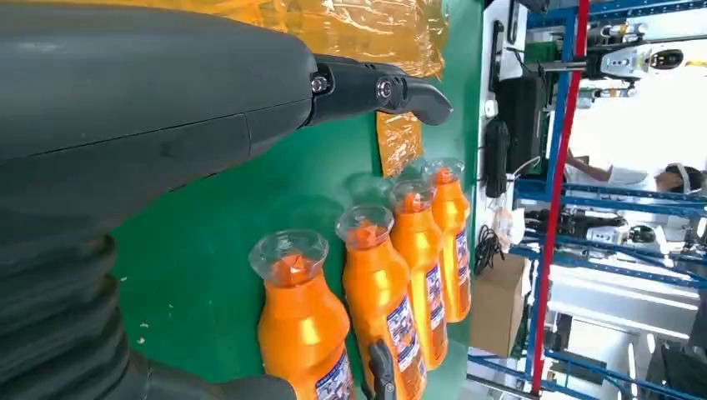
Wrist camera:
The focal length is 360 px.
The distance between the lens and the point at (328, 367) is 28.7 centimetres.
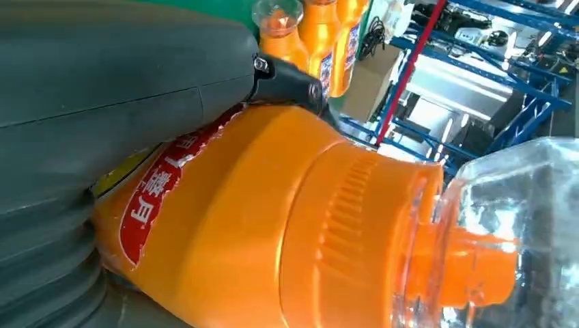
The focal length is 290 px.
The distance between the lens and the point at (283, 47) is 34.8 centimetres.
